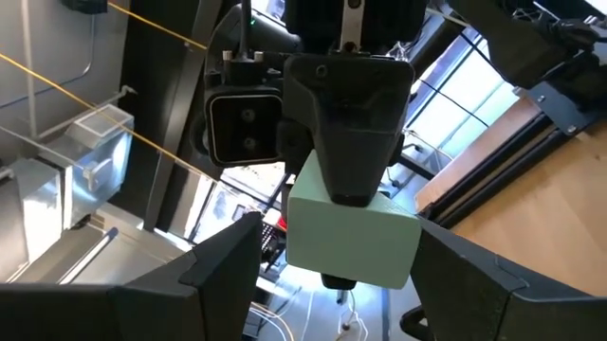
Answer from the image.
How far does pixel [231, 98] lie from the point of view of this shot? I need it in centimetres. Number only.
18.5
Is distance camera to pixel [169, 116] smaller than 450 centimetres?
Yes.
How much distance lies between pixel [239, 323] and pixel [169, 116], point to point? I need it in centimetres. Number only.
274.9
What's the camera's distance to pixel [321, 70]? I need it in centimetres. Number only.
15.2
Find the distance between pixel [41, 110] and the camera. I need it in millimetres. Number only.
1892
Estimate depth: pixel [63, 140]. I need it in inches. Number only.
76.0
